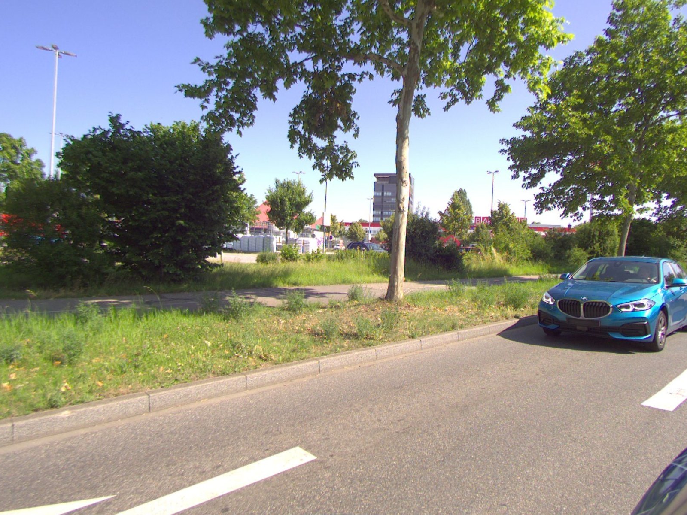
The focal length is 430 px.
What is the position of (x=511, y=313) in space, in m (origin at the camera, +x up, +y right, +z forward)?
(-1.11, 3.46, 8.79)

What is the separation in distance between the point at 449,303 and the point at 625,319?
4036 millimetres

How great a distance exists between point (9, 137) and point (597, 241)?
44.7 meters

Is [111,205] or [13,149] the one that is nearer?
[111,205]

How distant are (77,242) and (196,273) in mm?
3278

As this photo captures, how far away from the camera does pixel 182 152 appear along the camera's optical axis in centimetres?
1326

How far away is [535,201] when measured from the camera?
21.5 m

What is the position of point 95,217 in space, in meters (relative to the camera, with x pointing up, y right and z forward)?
(1.01, -6.52, 11.21)

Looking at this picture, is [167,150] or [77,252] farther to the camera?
[167,150]

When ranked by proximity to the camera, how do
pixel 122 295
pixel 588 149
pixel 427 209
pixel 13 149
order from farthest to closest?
1. pixel 13 149
2. pixel 427 209
3. pixel 588 149
4. pixel 122 295

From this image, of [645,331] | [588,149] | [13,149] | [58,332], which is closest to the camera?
[58,332]

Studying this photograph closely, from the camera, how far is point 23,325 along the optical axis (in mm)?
5977

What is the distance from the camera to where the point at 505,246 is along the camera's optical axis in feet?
91.9

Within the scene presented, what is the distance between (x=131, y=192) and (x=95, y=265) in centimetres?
207

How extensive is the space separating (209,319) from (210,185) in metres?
6.55

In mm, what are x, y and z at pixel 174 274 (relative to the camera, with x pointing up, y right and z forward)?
(-489, -4930, 12453)

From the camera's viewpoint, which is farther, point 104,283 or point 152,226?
point 152,226

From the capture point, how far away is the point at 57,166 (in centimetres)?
1249

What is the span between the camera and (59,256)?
422 inches

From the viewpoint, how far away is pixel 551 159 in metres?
20.3

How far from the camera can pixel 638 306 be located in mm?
6539

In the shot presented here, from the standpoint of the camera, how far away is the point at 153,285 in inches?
474

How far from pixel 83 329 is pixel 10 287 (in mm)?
7673
